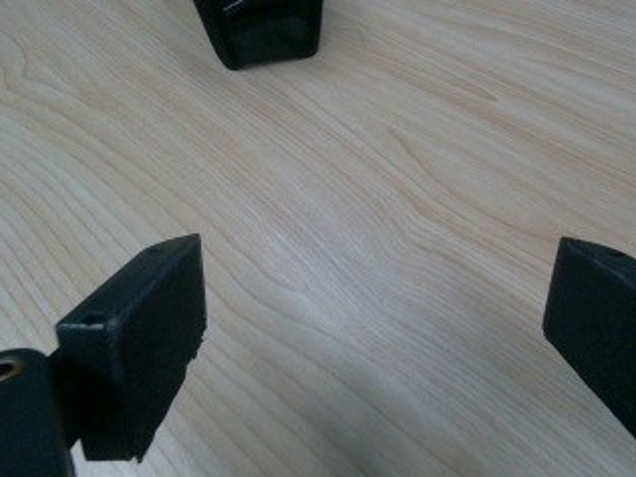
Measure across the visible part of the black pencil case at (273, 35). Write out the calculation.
Real size ≈ 6.1 cm
Endpoints: (208, 35), (319, 35)
Size in pixels = 319 - 208 = 111 px
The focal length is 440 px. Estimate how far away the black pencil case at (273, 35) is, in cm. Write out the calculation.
Depth = focal length × real size / size in pixels = 440 × 6.1 / 111 = 24.2 cm
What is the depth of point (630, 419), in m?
0.074
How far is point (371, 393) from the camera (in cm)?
14.2
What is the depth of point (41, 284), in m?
0.169
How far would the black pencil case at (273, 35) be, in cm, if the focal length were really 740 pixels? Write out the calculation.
Depth = focal length × real size / size in pixels = 740 × 6.1 / 111 = 40.7 cm
